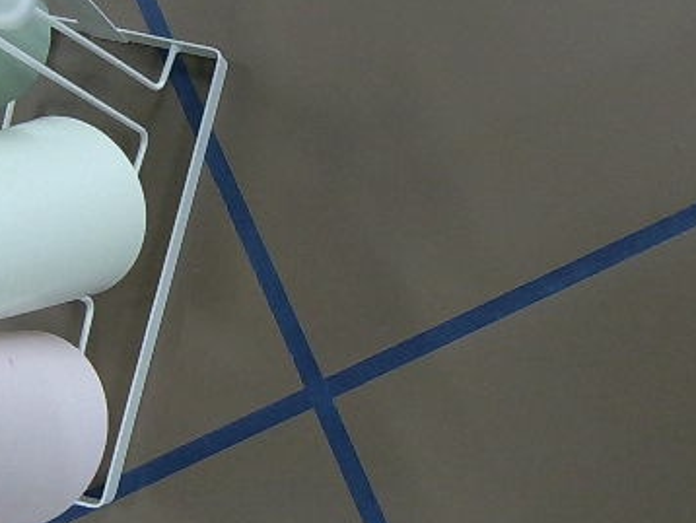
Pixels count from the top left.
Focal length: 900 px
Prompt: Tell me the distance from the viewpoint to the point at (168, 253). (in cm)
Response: 44.8 cm from the camera.

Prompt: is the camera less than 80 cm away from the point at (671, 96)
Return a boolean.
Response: true

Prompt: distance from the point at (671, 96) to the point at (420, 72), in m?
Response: ~0.122 m

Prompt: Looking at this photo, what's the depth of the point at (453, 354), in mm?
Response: Estimated at 430 mm.

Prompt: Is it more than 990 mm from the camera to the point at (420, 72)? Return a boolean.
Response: false

